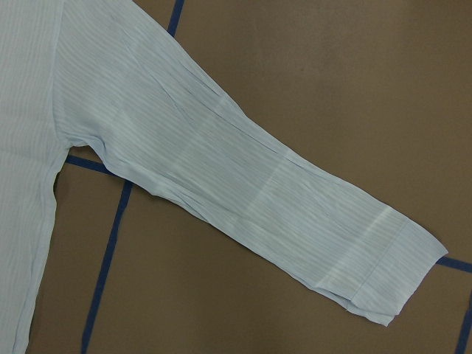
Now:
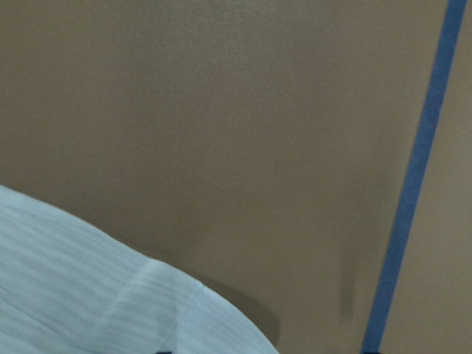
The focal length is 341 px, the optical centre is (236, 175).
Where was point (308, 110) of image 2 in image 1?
[457, 146]
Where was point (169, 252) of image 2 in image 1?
[394, 204]
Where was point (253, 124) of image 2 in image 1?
[432, 152]
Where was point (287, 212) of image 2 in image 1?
[447, 190]
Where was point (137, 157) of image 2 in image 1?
[383, 164]
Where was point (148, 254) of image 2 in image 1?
[386, 204]
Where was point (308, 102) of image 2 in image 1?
[457, 142]
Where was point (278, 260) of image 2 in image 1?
[442, 211]
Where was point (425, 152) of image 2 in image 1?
out of view
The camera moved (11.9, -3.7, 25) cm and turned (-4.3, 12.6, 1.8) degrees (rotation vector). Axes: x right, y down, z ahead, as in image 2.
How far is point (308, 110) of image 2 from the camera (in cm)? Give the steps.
Same point in image 1: (457, 146)
Lens distortion: small
Without the rotation = (457, 146) rotated by (4.3, -12.6, -1.8) degrees = (363, 119)
Parallax in x = 363 - 308 = 55 px
Pixels from centre = 363 - 236 = 127 px
Depth = (focal length × move right - pixels from centre × move ahead) / parallax = (341 × 11.9 - 127 × 25) / 55 = (4057.9 - 3175) / 55 = 882.9 / 55 = 16.1 cm
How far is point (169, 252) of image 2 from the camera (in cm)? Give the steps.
Same point in image 1: (394, 204)
Lens distortion: small
Without the rotation = (394, 204) rotated by (4.3, -12.6, -1.8) degrees = (310, 174)
Parallax in x = 310 - 169 = 141 px
Pixels from centre = 310 - 236 = 74 px
Depth = (focal length × move right - pixels from centre × move ahead) / parallax = (341 × 11.9 - 74 × 25) / 141 = (4057.9 - 1850) / 141 = 2207.9 / 141 = 15.7 cm
